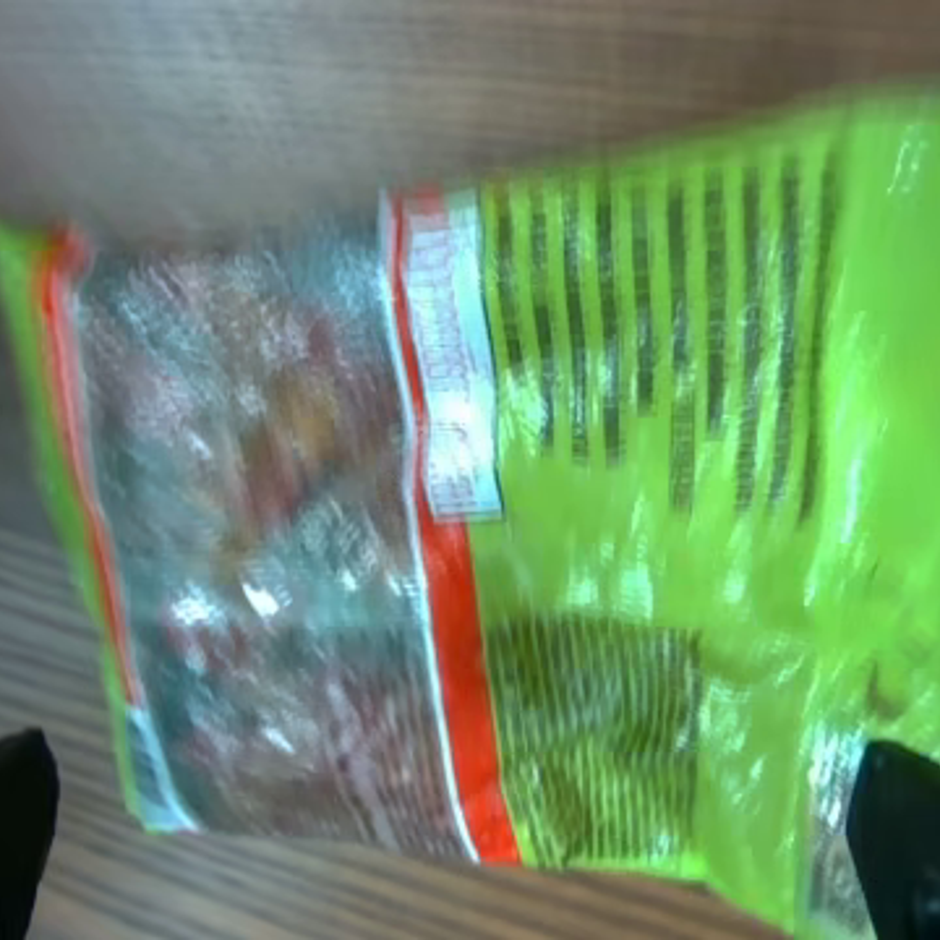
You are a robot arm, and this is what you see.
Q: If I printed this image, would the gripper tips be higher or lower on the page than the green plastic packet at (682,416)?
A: The gripper tips are lower in the image.
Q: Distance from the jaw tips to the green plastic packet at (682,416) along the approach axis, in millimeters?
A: About 51 mm along the axis.
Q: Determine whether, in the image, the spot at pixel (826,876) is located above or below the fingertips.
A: The spot at pixel (826,876) appears below the fingertips in the image.
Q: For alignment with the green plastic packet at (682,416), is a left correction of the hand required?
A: no
